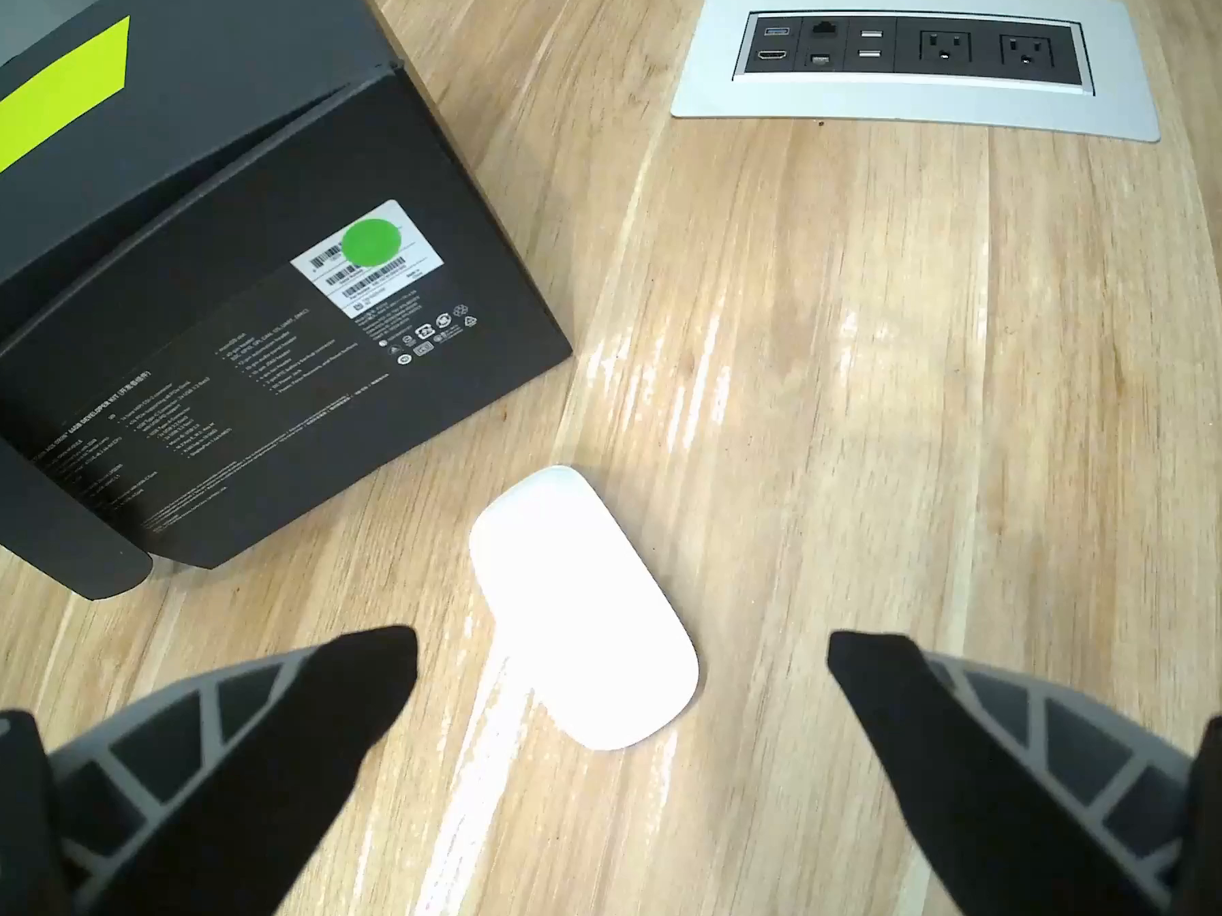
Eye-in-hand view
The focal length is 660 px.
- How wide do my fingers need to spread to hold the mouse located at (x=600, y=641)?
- I'd put it at 0.063 m.
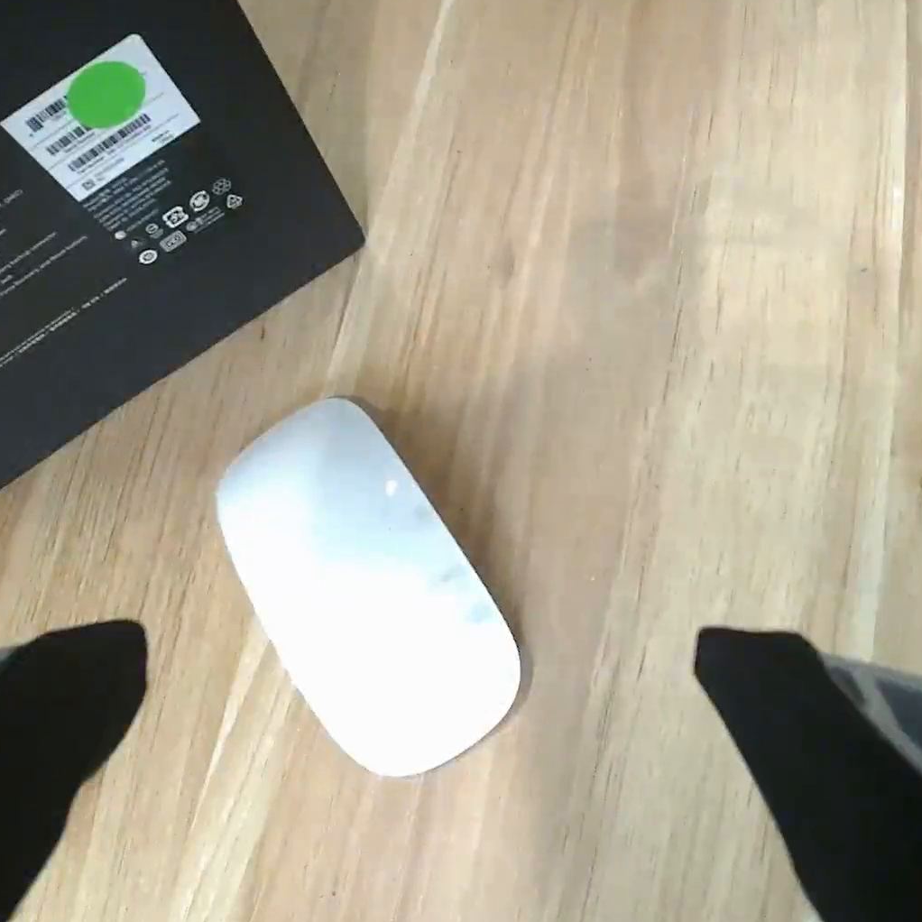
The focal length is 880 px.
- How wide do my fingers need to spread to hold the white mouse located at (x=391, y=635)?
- I'd put it at 0.061 m.
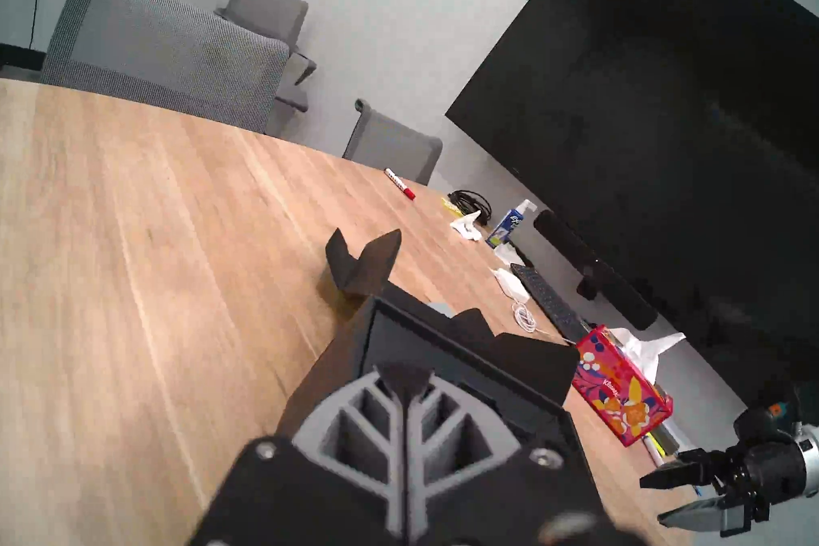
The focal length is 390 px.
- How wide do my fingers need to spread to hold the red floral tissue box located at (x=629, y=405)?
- I'd put it at 0.120 m.
